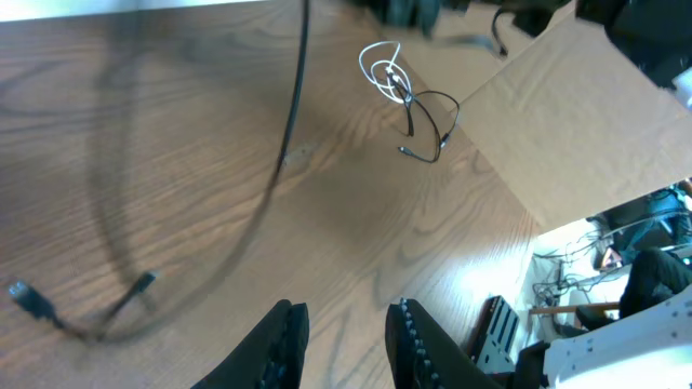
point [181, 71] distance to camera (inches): 20.2
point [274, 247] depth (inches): 18.4
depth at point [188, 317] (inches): 14.7
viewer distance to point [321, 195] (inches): 21.9
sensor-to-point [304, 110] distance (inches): 24.5
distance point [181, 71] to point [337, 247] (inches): 13.7
